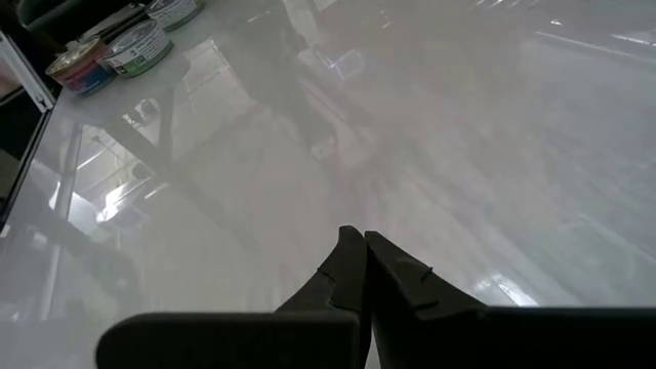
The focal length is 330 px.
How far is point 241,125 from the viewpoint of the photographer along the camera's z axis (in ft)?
0.835

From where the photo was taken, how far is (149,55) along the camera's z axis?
0.424 metres

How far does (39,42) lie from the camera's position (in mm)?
541

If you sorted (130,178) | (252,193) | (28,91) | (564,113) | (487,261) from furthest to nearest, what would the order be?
(28,91)
(130,178)
(252,193)
(564,113)
(487,261)

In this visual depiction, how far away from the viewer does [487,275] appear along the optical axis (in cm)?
12.0

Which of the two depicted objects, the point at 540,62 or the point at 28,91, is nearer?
the point at 540,62

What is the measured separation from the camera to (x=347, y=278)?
71 mm

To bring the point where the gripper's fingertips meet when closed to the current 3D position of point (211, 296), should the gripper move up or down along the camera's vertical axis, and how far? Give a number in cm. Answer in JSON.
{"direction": "down", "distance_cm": 3.7}

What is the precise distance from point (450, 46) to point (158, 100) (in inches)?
11.74

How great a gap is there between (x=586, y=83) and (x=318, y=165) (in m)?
0.139

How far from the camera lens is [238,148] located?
9.31 inches

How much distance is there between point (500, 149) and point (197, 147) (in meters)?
0.215

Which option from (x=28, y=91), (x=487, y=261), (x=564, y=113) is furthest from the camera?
(x=28, y=91)

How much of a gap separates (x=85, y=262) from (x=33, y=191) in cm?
18.2

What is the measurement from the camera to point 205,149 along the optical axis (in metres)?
0.253

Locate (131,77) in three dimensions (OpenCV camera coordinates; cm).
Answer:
(-26.8, -14.4, 43.5)

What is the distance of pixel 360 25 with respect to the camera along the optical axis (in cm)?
28.0

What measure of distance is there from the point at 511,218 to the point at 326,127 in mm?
122

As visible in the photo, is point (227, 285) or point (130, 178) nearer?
point (227, 285)

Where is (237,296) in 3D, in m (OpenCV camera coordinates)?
(-0.046, 0.053, 0.158)

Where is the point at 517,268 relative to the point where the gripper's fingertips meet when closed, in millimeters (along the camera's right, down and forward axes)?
(56, 11, 9)

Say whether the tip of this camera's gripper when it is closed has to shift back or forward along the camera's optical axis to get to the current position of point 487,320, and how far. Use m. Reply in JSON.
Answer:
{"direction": "back", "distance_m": 0.073}

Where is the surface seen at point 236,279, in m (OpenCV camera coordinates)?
(-0.048, 0.047, 0.164)

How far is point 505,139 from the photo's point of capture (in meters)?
0.153

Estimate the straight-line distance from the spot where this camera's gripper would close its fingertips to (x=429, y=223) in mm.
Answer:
45

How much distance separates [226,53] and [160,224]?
224mm
